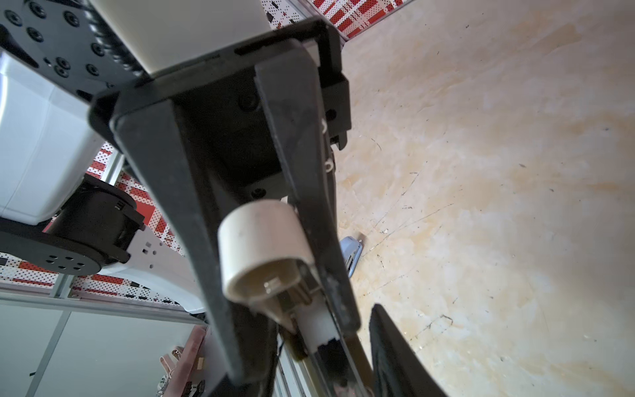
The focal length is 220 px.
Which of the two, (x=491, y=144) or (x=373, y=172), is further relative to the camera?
(x=373, y=172)

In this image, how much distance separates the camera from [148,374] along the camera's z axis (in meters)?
0.780

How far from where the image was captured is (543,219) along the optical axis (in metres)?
0.198

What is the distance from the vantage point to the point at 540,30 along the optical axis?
0.847ft

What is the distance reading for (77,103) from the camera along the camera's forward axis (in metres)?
0.148

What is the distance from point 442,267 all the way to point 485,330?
0.064 meters

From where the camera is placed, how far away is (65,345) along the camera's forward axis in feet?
2.171

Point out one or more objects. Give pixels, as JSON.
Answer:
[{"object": "metal channel", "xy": [326, 357]}]

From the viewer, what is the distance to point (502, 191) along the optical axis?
23.1 cm

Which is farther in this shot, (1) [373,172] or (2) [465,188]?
(1) [373,172]

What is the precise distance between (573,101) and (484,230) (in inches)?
5.47

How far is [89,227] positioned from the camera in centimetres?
26.2

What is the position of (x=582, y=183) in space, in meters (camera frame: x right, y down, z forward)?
(0.219, -0.008, 0.186)

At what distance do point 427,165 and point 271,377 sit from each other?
310 millimetres

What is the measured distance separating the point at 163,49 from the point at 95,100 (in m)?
0.028

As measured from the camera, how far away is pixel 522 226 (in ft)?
0.682

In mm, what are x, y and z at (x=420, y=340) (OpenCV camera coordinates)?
(107, 149, 241)
